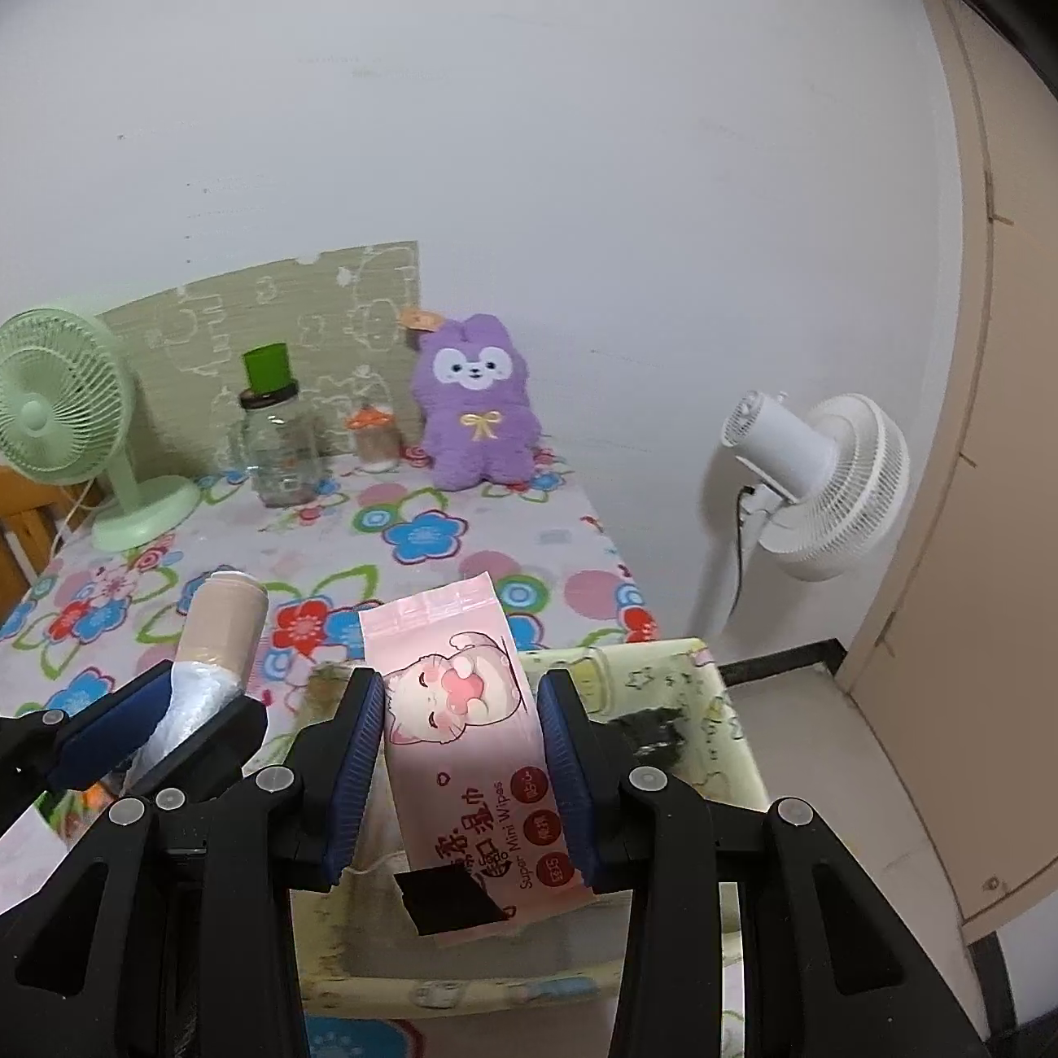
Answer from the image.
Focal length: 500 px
**Project the centers of the white fan located at (x=832, y=468) and the purple bunny toy onto the image's horizontal axis. Which end of the resulting interval, left or right, comes from the purple bunny toy?**
Left.

**In which direction, left or right, would the green fan located at (x=54, y=391) travel across the frame if it were taken away from the middle?**
Left.

**Suppose the green fan located at (x=54, y=391) stays put and the purple bunny toy gets nudged toward it. Seen from the camera, does the purple bunny toy slide right or left?**
Left.

**If a sonar at the camera pinged, whose echo would come back last, the purple bunny toy or the green fan located at (x=54, y=391)?**
The purple bunny toy.

